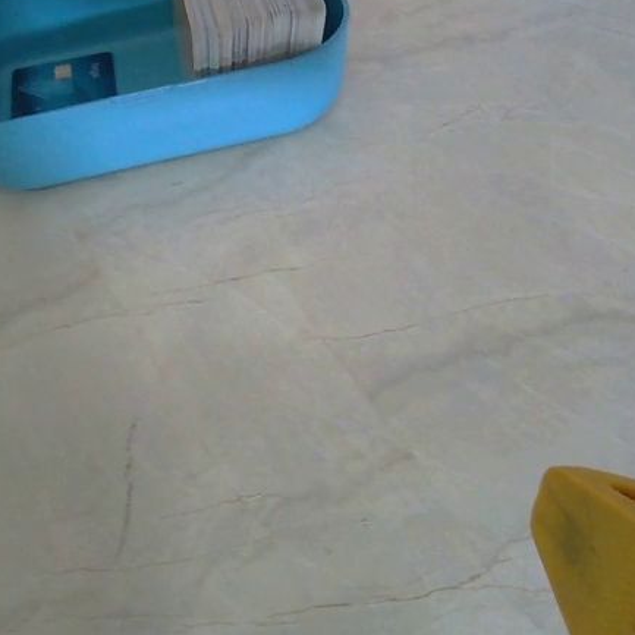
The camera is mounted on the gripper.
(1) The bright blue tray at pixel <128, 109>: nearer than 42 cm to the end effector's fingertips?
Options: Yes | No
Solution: Yes
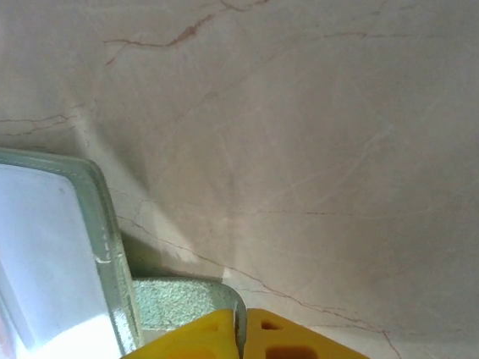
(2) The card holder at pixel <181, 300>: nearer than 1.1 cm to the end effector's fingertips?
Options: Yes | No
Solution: No
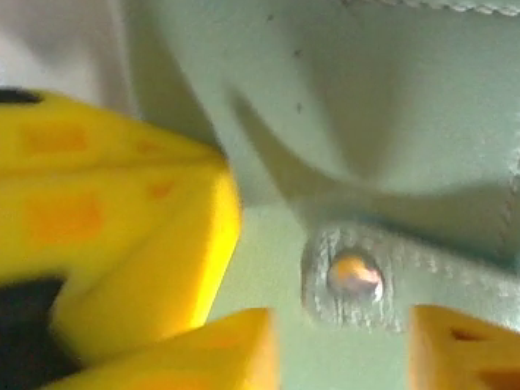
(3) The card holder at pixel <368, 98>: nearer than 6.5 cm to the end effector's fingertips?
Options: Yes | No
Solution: Yes
